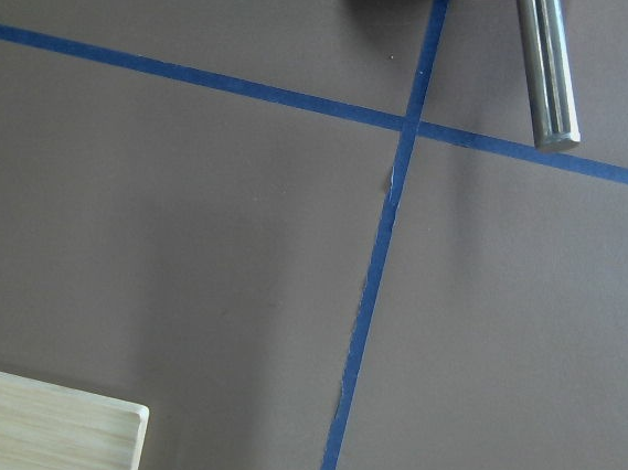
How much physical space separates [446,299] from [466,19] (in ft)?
0.624

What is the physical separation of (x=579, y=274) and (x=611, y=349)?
0.056 m

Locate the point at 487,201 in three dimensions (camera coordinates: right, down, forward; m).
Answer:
(0.118, -0.023, 0.345)

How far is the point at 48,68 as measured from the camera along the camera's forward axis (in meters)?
0.353

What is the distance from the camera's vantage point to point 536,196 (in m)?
0.344

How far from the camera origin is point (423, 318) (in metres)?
0.346

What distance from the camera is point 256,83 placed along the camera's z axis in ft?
1.145

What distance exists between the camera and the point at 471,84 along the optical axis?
345 millimetres

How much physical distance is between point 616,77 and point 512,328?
0.602 feet

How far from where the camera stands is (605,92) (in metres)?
0.342

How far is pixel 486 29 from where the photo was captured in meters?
0.345

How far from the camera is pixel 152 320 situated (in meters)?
0.351

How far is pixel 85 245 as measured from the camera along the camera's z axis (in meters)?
0.353

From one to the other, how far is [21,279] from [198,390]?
5.64 inches

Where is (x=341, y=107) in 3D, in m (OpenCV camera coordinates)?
(0.019, -0.086, 0.347)

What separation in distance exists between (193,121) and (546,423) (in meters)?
0.317

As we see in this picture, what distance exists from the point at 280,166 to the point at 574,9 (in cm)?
22.5

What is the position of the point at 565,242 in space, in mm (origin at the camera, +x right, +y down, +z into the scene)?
(171, 5, 344)
